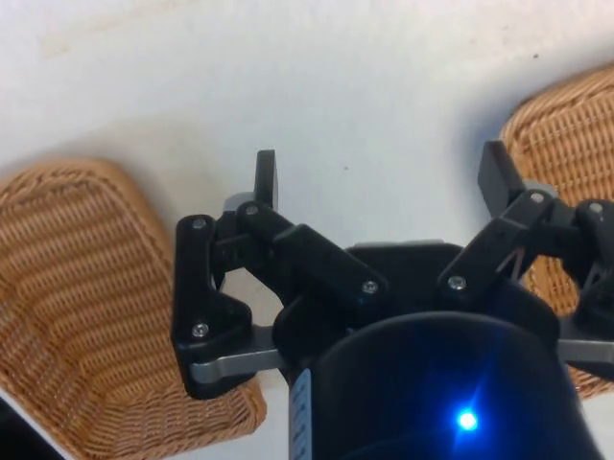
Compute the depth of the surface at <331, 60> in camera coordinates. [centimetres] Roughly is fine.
41 cm.
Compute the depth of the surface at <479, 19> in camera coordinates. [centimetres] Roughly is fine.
39 cm.
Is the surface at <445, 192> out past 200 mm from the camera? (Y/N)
Y.
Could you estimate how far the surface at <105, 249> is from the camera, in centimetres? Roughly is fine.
48 cm.
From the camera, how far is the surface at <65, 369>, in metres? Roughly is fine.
0.54 m.
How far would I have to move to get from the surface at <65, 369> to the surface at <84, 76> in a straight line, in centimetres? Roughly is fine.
28 cm.
